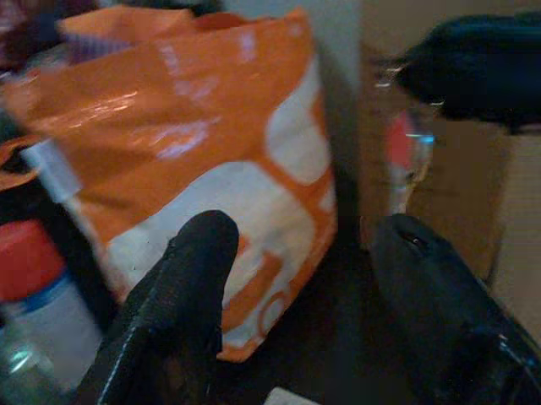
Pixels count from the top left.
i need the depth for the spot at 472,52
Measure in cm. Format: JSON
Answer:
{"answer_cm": 10.1}
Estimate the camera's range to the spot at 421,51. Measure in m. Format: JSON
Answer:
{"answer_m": 0.109}
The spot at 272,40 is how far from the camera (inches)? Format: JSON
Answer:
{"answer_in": 12.8}
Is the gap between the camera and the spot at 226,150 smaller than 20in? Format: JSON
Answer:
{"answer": true}
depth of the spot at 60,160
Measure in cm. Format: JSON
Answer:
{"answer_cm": 28.0}
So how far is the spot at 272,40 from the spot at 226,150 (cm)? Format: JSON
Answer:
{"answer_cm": 11.9}
